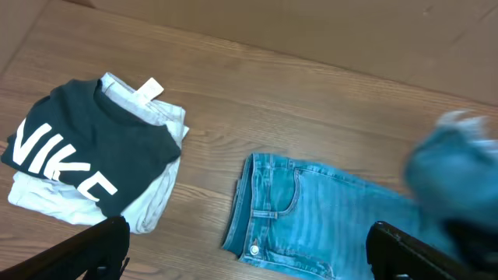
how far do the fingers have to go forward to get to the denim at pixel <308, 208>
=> roughly 12.6 inches
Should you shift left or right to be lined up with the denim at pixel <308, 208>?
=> right
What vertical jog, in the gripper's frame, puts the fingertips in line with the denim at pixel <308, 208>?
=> down 10.5 inches
